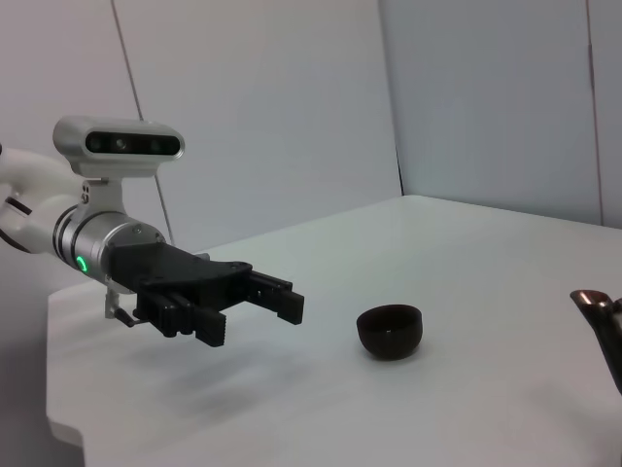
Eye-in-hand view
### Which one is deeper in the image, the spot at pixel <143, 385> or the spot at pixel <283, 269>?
The spot at pixel <283, 269>.

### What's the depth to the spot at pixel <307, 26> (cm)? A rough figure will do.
88 centimetres.

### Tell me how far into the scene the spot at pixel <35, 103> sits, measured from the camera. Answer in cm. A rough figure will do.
76 centimetres.

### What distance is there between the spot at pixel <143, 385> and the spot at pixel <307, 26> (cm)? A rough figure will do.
60 centimetres.

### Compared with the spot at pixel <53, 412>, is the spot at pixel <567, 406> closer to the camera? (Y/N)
Y.

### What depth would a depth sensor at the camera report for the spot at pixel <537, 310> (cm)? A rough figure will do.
50 centimetres.

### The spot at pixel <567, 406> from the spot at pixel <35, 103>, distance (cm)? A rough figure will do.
70 centimetres.

